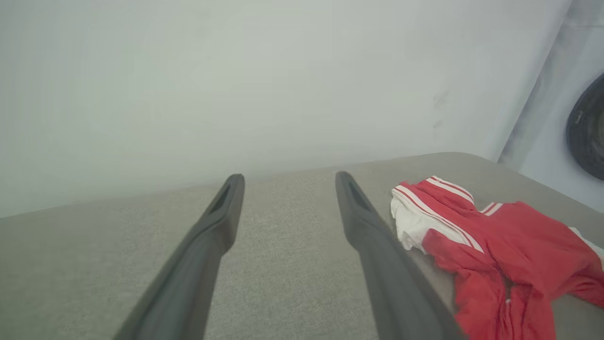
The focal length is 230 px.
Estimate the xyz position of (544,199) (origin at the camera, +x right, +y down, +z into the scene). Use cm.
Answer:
(47.7, 6.9, 42.9)

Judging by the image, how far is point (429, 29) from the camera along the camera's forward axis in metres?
0.623

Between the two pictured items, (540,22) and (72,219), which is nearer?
(72,219)

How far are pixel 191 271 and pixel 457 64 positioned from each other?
0.906 meters

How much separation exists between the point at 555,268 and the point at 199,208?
44.2 cm

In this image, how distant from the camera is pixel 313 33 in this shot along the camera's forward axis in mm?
515

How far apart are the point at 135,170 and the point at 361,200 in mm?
569

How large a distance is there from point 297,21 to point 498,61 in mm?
759

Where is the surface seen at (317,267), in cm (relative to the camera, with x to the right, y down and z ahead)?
(1.9, 11.6, 25.9)

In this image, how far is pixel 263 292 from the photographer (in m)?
0.229

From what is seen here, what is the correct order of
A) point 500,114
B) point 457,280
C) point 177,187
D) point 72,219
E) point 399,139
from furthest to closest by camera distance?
point 500,114, point 399,139, point 177,187, point 72,219, point 457,280

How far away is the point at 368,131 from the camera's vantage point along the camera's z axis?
0.700m

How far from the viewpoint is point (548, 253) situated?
24.3 cm

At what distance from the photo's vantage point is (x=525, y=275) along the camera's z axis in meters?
0.216

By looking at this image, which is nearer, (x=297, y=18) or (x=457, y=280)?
(x=457, y=280)

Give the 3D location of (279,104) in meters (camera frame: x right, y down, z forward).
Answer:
(-0.052, -0.143, 0.559)

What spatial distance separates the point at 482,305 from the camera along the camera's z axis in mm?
203

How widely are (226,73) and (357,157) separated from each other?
44.6 cm

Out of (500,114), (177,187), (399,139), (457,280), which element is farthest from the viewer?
(500,114)

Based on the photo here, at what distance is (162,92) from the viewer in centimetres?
45.8

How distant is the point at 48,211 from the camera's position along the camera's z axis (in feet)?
1.100

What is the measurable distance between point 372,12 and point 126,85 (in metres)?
0.558

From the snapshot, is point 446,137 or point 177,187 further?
point 446,137
